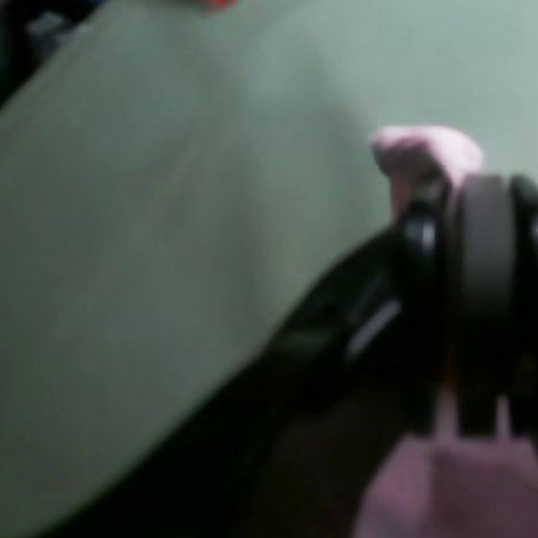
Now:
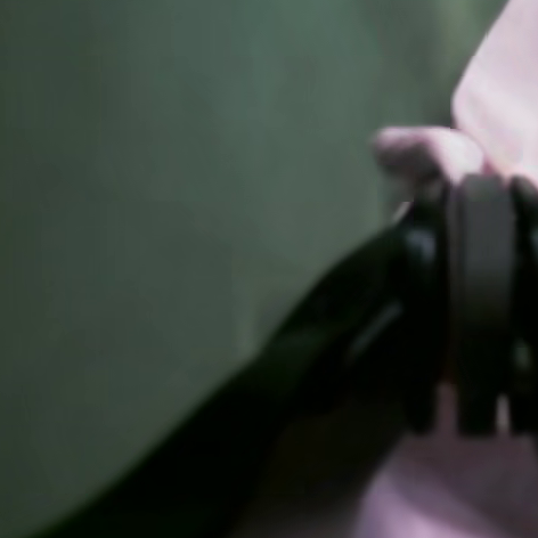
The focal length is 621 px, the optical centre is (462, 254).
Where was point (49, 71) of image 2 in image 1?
[12, 481]
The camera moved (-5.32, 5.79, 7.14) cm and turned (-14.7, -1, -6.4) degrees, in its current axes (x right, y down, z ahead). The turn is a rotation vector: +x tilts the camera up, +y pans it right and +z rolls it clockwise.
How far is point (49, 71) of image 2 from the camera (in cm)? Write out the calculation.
Same point in image 1: (12, 481)
Lens distortion: small
Corrected for the turn = (12, 481) rotated by (14.7, 1, 6.4) degrees = (36, 264)
Disparity in y = 264 - 71 = 193 px
Pixels from centre = 264 - 254 = 10 px
Depth = (focal length * move down - pixels from centre * move ahead) / disparity = (621 * 5.79 - 10 * 7.14) / 193 = (3595.59 - 71.4) / 193 = 3524.19 / 193 = 18.3 cm
